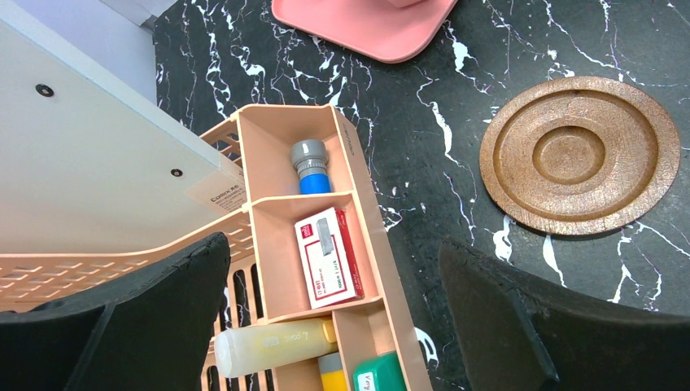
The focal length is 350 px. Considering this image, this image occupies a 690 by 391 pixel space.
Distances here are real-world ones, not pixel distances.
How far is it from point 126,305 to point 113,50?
0.609 meters

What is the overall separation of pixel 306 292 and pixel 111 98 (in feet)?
0.586

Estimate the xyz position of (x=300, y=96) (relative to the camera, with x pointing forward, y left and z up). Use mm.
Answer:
(371, 40, 108)

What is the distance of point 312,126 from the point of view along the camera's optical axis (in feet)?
1.023

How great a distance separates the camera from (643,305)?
0.199m

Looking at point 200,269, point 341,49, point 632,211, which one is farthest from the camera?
point 341,49

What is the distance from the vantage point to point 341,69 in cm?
35.2

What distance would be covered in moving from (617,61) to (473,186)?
12.4 cm

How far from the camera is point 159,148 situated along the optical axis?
9.16 inches

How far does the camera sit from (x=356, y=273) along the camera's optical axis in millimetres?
255

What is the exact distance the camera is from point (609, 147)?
0.219 metres

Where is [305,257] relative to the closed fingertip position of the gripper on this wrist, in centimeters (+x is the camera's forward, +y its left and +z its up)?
(11.8, 2.3, -2.7)

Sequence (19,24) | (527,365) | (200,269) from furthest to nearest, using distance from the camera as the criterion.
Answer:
(19,24), (200,269), (527,365)

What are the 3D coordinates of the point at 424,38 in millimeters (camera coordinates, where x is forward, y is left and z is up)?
(304, -75, 139)

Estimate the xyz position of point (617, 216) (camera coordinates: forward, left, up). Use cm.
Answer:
(20.8, -16.7, -1.0)

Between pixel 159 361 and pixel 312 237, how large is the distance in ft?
0.594

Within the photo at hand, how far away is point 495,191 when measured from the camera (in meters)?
0.243

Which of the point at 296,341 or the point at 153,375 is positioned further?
the point at 296,341

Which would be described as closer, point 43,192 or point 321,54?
point 43,192

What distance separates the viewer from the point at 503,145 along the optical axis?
0.821 feet

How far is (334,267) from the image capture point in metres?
0.255

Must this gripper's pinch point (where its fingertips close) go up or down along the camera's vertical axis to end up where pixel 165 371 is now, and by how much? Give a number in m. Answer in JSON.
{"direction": "down", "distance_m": 0.029}

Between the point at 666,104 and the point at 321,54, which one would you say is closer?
the point at 666,104

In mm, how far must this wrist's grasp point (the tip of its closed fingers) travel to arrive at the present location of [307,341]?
96

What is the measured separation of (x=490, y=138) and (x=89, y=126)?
0.870ft

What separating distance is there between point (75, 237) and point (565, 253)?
0.371 metres

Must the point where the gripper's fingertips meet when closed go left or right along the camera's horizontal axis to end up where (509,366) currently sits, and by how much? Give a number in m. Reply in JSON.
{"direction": "right", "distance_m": 0.046}
